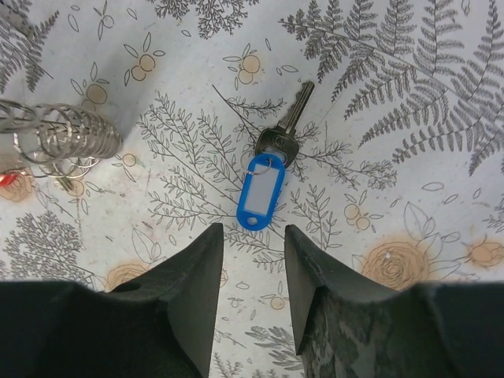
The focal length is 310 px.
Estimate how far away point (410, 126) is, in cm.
17.6
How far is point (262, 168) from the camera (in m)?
0.183
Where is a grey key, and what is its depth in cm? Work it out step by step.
Location: (277, 138)
Edges: (276, 150), (304, 82)
Apparent size = sqrt((304 - 276)^2 + (150 - 82)^2) = 74 px
Actual size: about 4.1 cm
Distance from the camera = focal length * actual size / apparent size = 310 * 4.1 / 74 = 17.2 cm
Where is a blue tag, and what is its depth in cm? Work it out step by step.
Location: (261, 189)
Edges: (250, 229), (271, 155)
Apparent size = sqrt((271 - 250)^2 + (229 - 155)^2) = 77 px
Actual size: about 4.7 cm
Distance from the camera = focal length * actual size / apparent size = 310 * 4.7 / 77 = 18.9 cm
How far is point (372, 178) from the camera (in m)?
0.183
